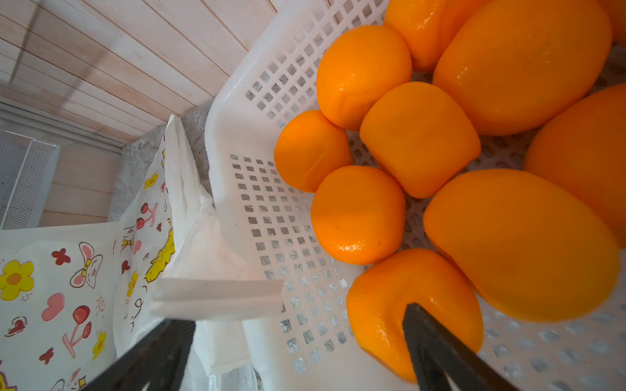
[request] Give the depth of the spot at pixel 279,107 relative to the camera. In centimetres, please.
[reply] ~21.8 centimetres.
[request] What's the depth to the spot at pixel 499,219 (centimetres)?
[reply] ~10.1 centimetres.
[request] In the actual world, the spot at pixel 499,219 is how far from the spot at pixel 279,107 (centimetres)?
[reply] ~18.6 centimetres.
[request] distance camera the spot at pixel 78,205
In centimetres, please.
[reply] ~62.3 centimetres.
